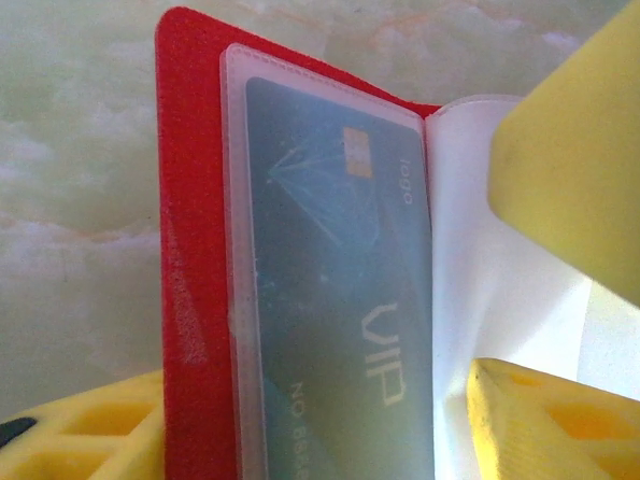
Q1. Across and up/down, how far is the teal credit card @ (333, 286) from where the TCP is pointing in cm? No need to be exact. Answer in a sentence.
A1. Shift 0 cm left and 2 cm up.

